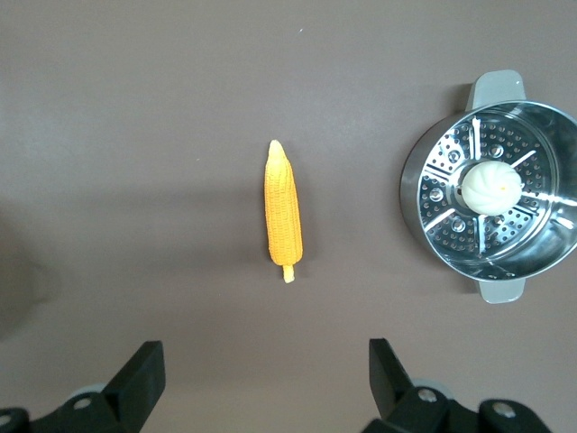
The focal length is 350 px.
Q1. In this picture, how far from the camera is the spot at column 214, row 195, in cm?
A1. 52.9 centimeters

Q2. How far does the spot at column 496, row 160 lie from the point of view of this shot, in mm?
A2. 514 millimeters

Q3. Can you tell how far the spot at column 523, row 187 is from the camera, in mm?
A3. 518 millimeters

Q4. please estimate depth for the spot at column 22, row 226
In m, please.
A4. 0.540 meters

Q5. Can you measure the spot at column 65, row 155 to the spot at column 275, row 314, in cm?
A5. 40.3 centimeters

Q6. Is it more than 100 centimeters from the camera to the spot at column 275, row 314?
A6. No

